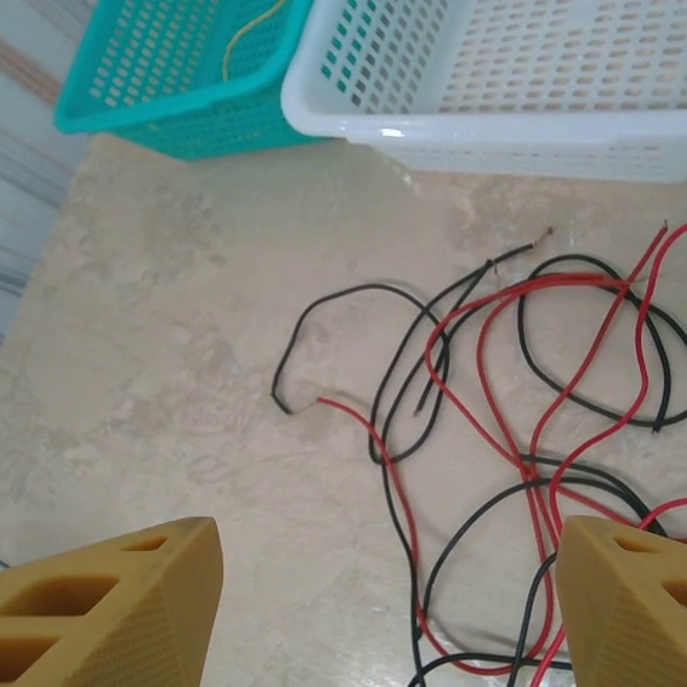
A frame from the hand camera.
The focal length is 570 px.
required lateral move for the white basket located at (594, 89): right
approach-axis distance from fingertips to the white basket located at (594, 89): 32.3 cm
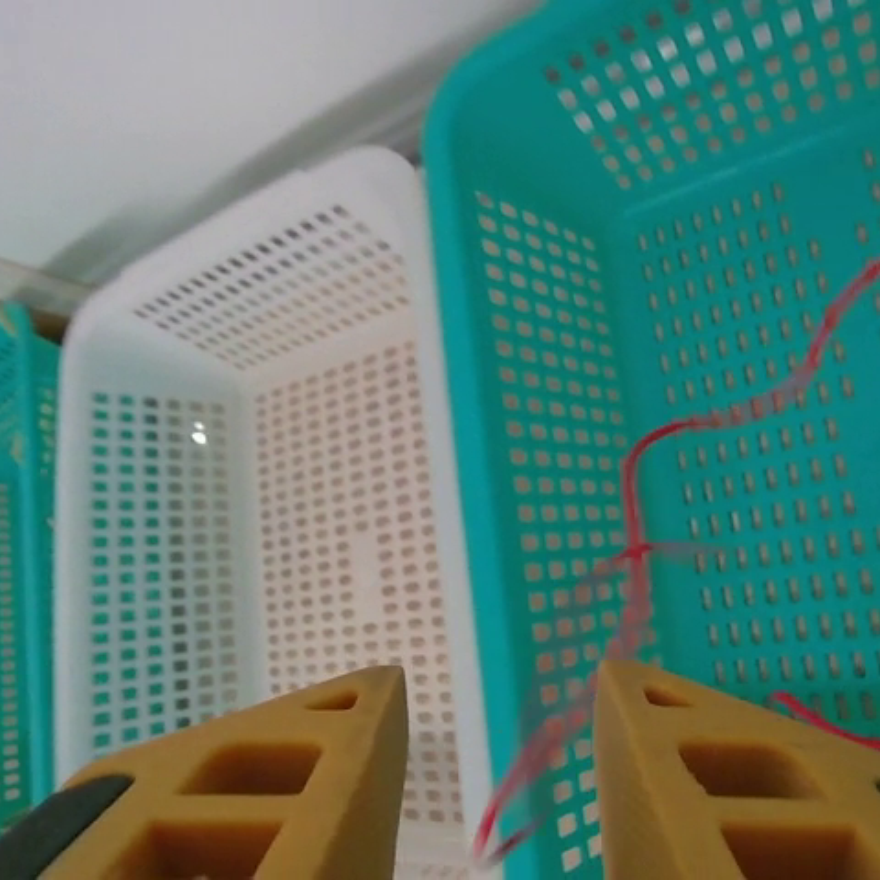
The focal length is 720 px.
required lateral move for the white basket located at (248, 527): left
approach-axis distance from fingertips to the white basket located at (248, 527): 31.2 cm
